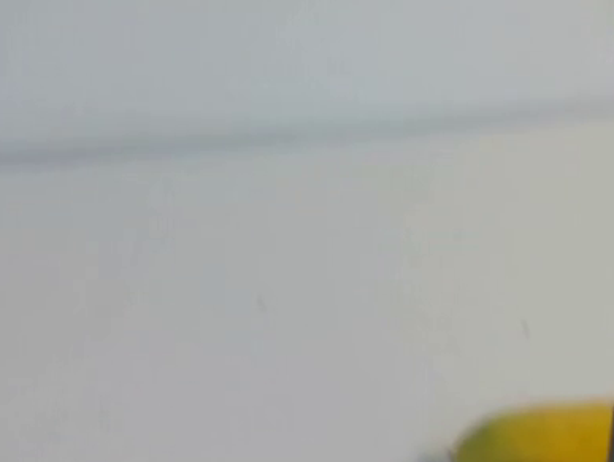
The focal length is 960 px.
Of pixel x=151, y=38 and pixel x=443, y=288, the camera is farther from pixel x=151, y=38.
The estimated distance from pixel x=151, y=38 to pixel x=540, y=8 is 29 centimeters.
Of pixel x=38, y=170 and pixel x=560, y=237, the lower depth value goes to pixel x=560, y=237.
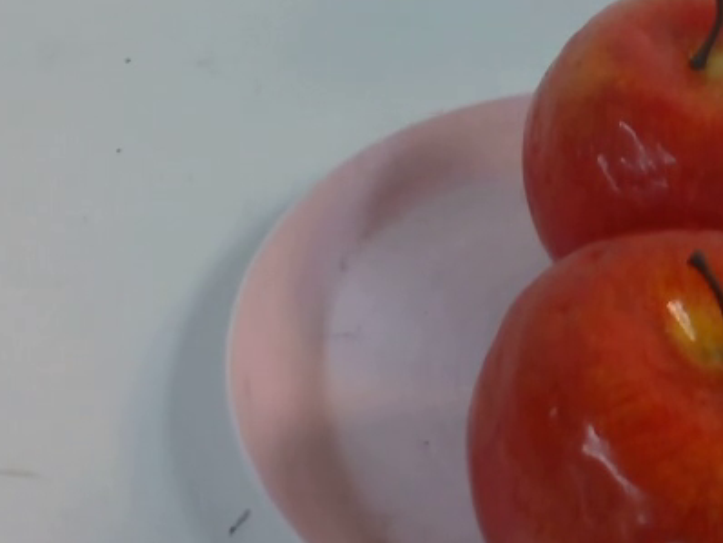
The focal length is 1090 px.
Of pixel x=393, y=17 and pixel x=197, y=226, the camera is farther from pixel x=393, y=17.
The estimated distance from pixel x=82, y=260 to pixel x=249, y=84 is 9 centimeters.
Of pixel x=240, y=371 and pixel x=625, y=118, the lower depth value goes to pixel x=625, y=118.
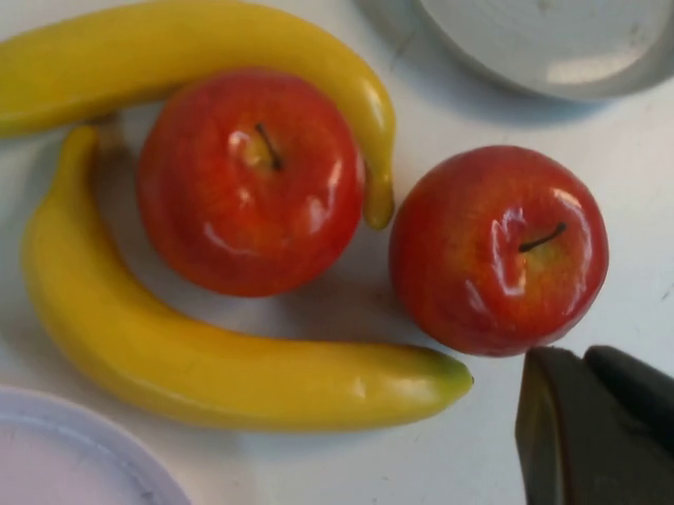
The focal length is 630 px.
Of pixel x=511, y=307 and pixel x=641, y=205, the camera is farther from pixel x=641, y=205.
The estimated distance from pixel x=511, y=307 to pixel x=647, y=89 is 16 centimeters.
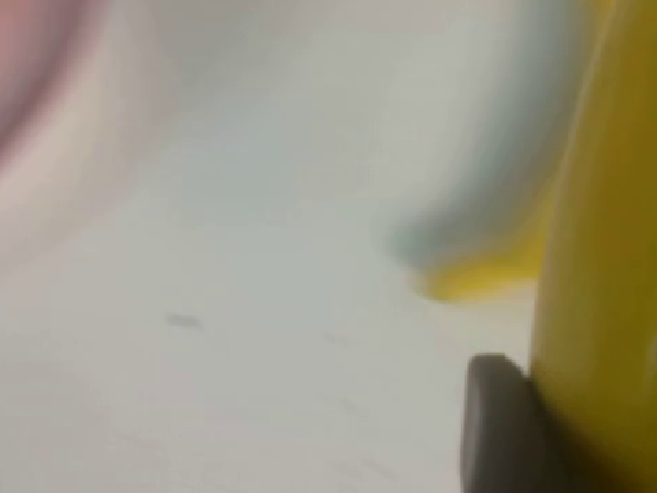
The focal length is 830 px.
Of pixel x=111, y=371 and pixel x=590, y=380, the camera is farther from pixel x=111, y=371.
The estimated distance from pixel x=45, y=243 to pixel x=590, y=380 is 20 centimeters.
